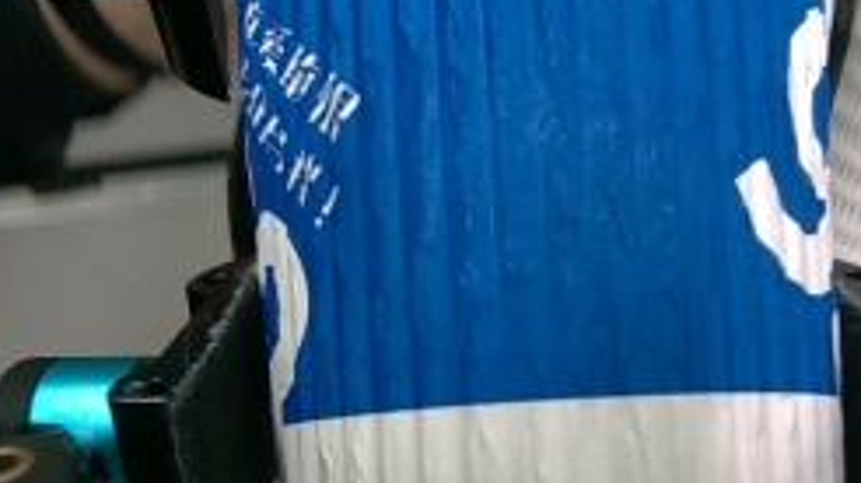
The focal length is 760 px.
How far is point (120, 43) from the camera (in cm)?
26.5
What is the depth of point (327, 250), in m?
0.076
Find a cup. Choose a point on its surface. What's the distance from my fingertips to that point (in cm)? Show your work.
Where the fingertips would meet: pixel (530, 389), depth ≈ 11.2 cm
Cup: pixel (533, 190), depth ≈ 7.1 cm
Forward = object depth - fingertip depth = 7.1 - 11.2 = -4.1 cm
Right of the fingertips ≈ -0.3 cm
Down from the fingertips ≈ -2.1 cm
Total distance = √(forward² + right² + down²) = √((-4.1)² + (-0.3)² + (-2.1)²) = 4.6 cm
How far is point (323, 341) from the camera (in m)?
0.077
